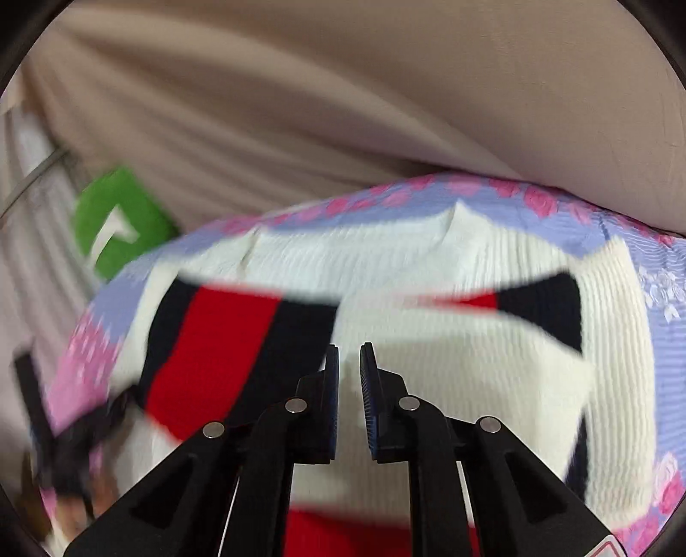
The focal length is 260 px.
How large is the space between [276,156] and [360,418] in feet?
0.917

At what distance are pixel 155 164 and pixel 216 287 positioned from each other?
0.297 meters

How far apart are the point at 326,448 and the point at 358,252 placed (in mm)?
165

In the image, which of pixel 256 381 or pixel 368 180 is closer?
pixel 256 381

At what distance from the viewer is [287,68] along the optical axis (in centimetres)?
14.7

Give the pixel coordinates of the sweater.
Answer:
[428, 300]

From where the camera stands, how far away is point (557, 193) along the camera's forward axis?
0.186 meters

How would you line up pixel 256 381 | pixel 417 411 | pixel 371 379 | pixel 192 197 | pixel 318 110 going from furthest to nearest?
pixel 192 197 → pixel 318 110 → pixel 256 381 → pixel 371 379 → pixel 417 411

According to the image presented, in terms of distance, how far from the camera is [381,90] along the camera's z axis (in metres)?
0.154

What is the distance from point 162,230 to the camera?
477mm

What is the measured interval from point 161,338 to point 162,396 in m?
0.057

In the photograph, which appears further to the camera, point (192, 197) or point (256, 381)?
point (192, 197)

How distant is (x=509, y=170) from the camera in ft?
0.622

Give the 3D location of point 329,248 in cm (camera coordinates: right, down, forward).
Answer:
(-1.4, -3.5, 22.4)

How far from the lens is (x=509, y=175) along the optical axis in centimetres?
19.7

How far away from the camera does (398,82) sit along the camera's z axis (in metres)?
0.143

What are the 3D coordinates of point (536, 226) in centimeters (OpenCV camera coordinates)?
(16.5, -5.5, 18.2)

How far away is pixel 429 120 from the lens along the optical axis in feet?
0.552
